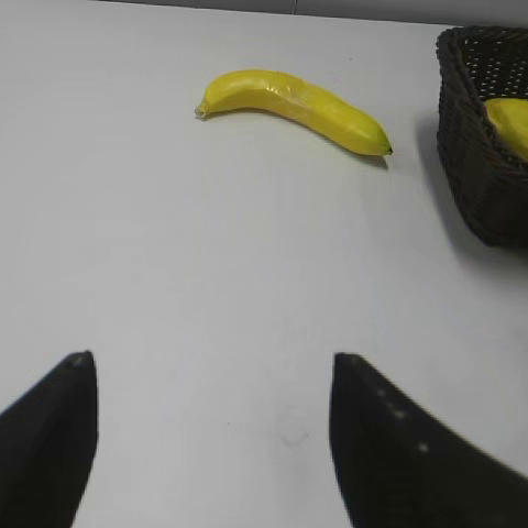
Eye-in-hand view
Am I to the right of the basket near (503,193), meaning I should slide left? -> no
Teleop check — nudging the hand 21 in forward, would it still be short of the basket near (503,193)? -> no
